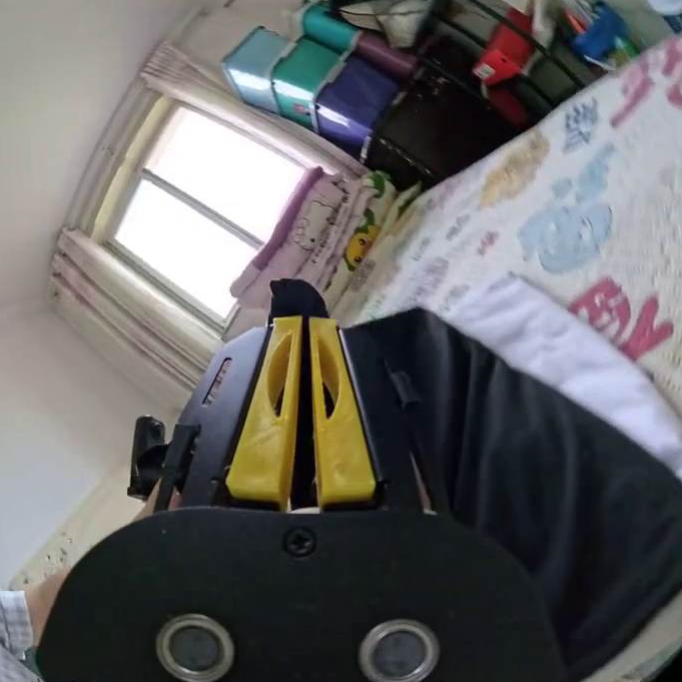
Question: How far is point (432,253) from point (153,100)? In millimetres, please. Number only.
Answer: 3148

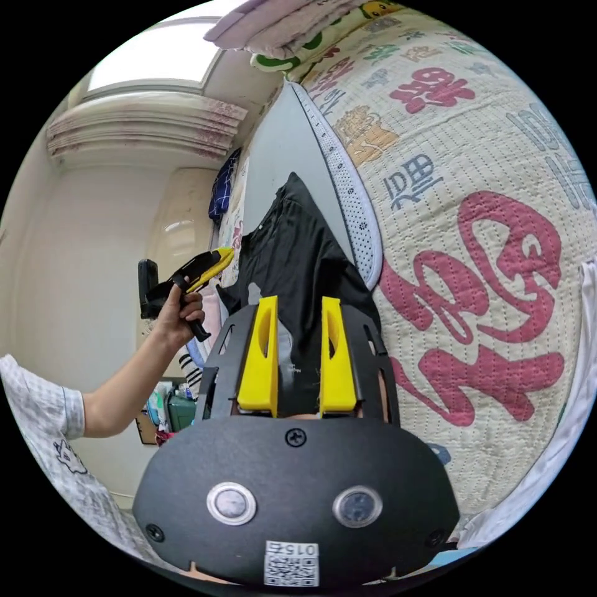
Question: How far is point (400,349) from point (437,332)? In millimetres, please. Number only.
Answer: 60

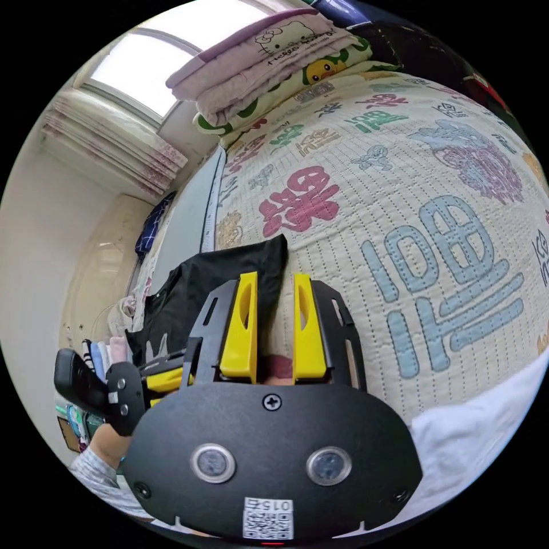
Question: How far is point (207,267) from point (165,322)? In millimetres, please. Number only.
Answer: 270

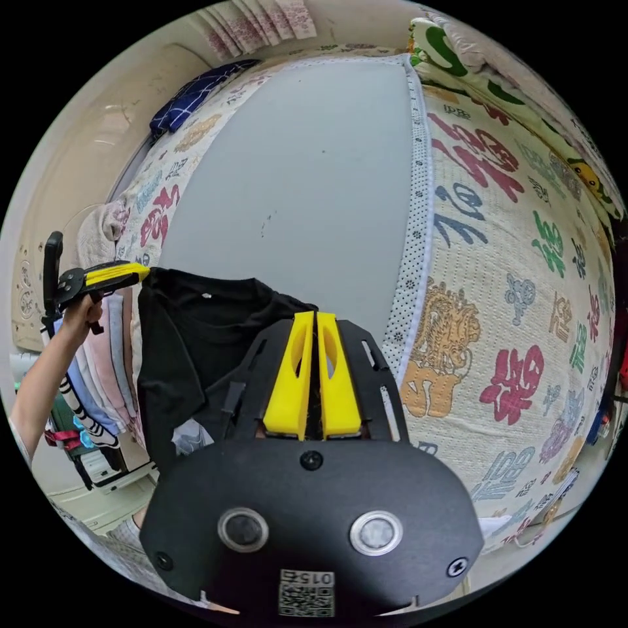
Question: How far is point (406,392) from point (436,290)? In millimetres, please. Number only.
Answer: 175

